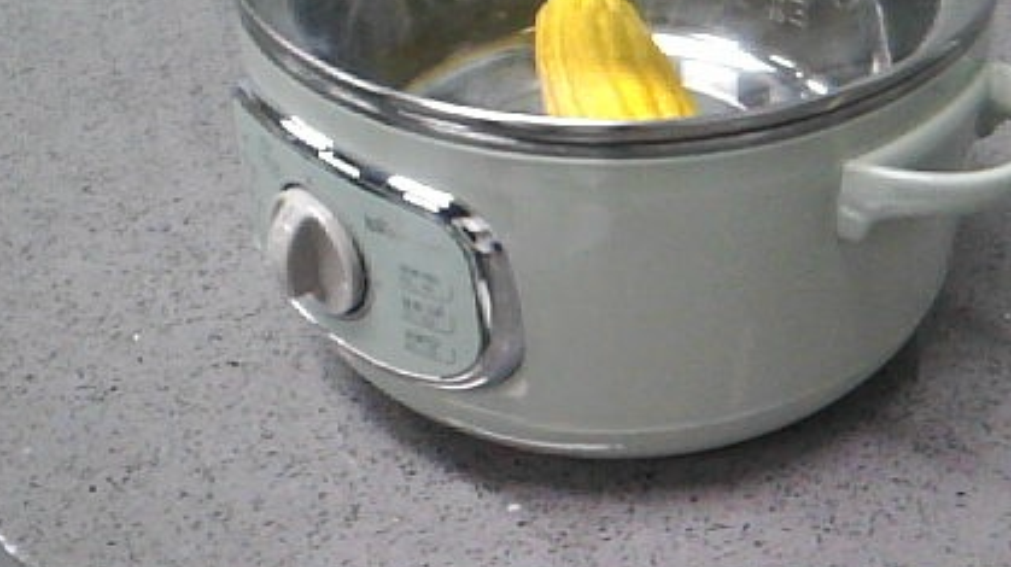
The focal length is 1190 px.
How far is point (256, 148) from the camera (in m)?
0.358
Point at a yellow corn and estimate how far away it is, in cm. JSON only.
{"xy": [604, 68], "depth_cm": 40.6}
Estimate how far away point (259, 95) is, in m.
0.351
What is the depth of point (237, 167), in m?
0.524
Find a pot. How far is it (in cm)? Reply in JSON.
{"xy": [560, 285], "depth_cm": 32.2}
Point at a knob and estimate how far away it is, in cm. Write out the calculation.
Location: (314, 252)
Edges: (285, 192), (342, 314)
Size in the image = sqrt((342 - 285)^2 + (314 - 192)^2) = 135 px
True size: about 3.8 cm
Depth = focal length * true size / size in the image = 1190 * 3.8 / 135 = 33.5 cm
